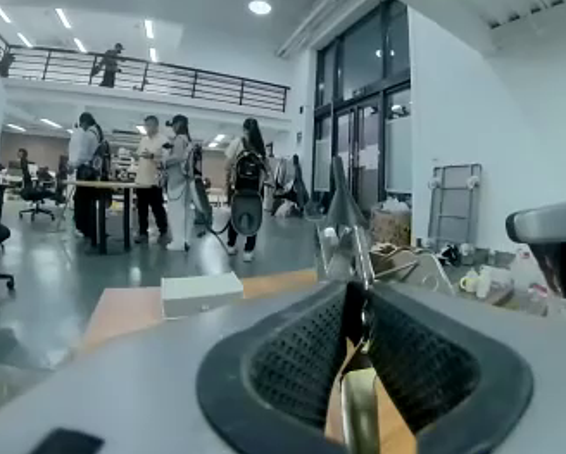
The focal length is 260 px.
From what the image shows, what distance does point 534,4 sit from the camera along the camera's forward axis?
1.082 meters

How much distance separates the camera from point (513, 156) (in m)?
1.890

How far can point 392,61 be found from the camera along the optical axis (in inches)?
131.62

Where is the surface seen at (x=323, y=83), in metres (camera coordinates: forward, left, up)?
(5.033, -0.775, 3.086)

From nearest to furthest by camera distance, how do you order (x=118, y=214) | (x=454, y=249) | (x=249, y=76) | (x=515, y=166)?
(x=515, y=166)
(x=454, y=249)
(x=118, y=214)
(x=249, y=76)

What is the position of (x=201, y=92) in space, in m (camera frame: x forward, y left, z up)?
(5.313, 1.935, 2.834)

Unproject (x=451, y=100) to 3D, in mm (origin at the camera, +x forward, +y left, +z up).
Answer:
(2401, -1975, 1452)

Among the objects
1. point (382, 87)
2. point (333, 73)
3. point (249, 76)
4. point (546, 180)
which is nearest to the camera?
point (546, 180)

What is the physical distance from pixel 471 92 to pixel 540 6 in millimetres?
1223

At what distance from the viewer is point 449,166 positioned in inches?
100.99

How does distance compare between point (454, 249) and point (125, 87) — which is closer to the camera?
point (454, 249)

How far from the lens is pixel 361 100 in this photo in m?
4.096

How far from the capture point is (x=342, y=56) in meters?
4.428

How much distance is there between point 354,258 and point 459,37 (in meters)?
2.843

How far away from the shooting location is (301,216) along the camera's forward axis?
5561mm

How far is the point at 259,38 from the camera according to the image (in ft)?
17.168

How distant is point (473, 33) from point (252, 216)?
2.859 metres

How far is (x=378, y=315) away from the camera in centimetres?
9.7

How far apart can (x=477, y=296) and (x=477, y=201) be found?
3.600 feet

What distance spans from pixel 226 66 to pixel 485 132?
545.8 centimetres

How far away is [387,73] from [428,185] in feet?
6.902

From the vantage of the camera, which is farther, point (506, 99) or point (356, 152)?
point (356, 152)

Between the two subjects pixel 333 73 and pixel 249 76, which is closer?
pixel 333 73
